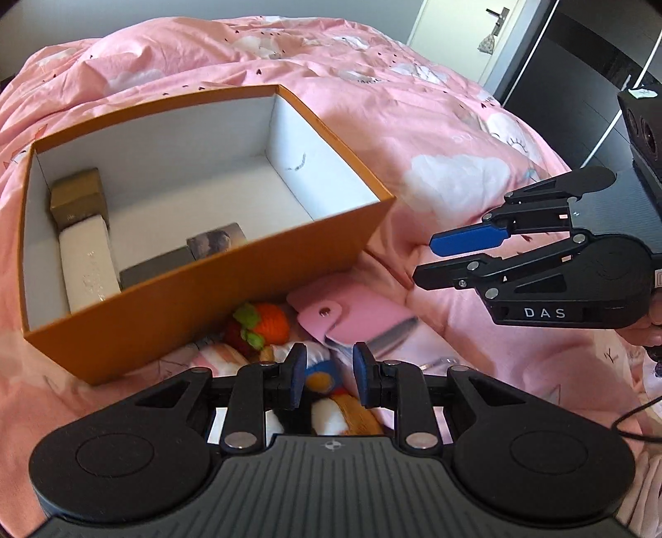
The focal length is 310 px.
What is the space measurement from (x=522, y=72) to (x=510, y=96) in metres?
0.213

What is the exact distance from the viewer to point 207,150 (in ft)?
1.106

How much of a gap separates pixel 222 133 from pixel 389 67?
0.768m

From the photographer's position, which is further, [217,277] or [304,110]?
[304,110]

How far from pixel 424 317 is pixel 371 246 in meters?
0.094

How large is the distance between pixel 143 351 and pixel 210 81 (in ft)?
1.636

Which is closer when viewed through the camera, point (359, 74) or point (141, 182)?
point (141, 182)

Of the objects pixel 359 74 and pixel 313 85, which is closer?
pixel 313 85

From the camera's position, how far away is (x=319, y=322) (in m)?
0.246

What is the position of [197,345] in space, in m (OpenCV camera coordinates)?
(-0.114, 0.059, 0.240)

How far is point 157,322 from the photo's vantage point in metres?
0.183

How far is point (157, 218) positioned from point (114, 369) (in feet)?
0.579

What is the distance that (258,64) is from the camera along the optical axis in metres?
0.482

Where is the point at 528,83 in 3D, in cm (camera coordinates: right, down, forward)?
(130.0, -127.0, 143.3)

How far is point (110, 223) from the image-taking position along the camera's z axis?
27.5 centimetres

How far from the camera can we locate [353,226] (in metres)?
0.252

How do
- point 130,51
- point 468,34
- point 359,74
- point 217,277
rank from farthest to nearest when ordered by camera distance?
point 468,34, point 359,74, point 130,51, point 217,277

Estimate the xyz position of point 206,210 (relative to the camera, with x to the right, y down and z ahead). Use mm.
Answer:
(-143, -74, 325)

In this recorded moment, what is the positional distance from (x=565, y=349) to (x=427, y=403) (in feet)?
0.694

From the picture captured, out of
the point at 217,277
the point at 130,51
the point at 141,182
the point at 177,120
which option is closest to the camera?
the point at 217,277

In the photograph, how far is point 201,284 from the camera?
184mm

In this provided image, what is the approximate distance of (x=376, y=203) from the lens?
0.241 m

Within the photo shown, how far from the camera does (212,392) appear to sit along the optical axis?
8.8 cm
